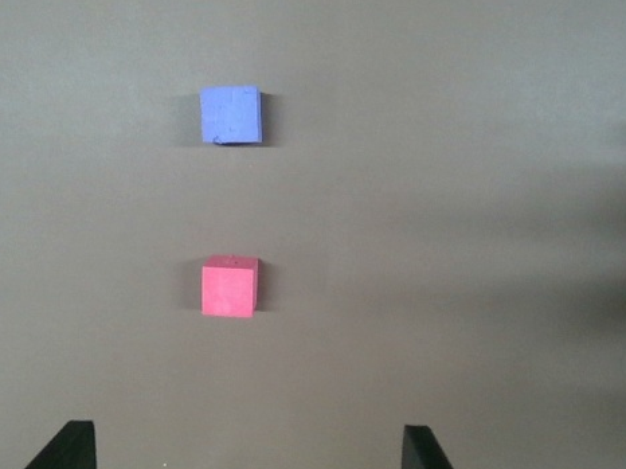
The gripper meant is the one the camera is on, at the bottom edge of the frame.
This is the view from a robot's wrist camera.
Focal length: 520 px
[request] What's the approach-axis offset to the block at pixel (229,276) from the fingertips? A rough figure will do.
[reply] Approx. 0.44 m
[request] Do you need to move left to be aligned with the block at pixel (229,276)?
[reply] Yes
